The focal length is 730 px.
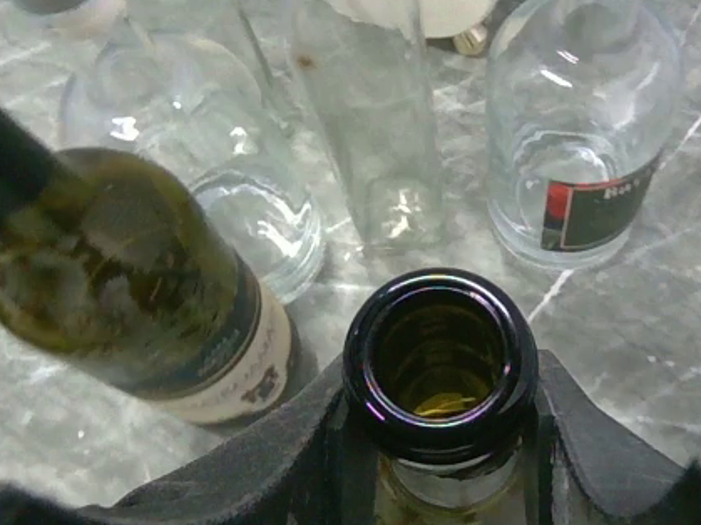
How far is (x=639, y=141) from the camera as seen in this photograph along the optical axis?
0.306 metres

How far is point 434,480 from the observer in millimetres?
132

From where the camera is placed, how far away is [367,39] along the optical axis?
0.280 metres

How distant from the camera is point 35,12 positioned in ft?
0.857

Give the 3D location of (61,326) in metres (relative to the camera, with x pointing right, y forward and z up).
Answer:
(-0.087, 0.241, -0.020)

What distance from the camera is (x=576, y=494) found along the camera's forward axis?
71 mm

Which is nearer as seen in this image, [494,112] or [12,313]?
[12,313]

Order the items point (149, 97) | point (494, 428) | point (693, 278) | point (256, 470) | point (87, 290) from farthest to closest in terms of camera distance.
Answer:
1. point (693, 278)
2. point (149, 97)
3. point (87, 290)
4. point (494, 428)
5. point (256, 470)

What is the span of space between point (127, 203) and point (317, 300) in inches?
8.34

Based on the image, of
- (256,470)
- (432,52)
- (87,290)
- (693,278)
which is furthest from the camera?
(432,52)

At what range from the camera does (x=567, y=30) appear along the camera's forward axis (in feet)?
0.948

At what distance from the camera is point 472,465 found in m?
0.120

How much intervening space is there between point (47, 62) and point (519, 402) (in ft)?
1.725

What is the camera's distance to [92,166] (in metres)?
0.244

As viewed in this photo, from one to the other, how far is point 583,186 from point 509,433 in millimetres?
236

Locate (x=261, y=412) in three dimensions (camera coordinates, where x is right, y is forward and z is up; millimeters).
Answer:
(-41, 367, -73)

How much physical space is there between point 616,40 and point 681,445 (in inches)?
8.80

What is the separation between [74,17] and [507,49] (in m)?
0.171

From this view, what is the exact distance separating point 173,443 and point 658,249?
30.2 cm

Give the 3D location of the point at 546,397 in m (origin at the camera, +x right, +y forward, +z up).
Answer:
(0.030, 0.109, -0.021)

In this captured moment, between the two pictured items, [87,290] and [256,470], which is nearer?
[256,470]

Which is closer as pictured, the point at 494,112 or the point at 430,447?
the point at 430,447

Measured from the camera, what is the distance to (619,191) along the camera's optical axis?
0.329m
